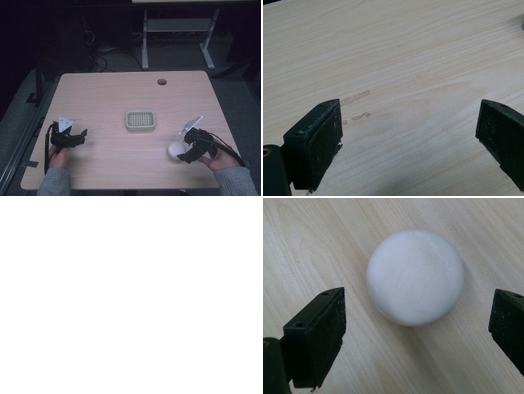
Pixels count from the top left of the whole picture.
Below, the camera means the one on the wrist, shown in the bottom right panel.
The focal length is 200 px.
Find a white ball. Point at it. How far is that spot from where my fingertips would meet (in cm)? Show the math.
Where the fingertips would meet: pixel (414, 295), depth: about 11.2 cm
White ball: pixel (415, 277), depth: about 12.6 cm
Ahead = object depth - fingertip depth = 12.6 - 11.2 = 1.4 cm
Right of the fingertips: about 0.2 cm
Down from the fingertips: about -1.1 cm
Total distance = sqrt(ahead^2 + right^2 + down^2) = sqrt(1.4^2 + 0.2^2 + (-1.1)^2) = 1.8 cm
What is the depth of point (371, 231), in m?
0.165
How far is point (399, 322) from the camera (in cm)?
13.0
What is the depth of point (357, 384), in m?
0.154
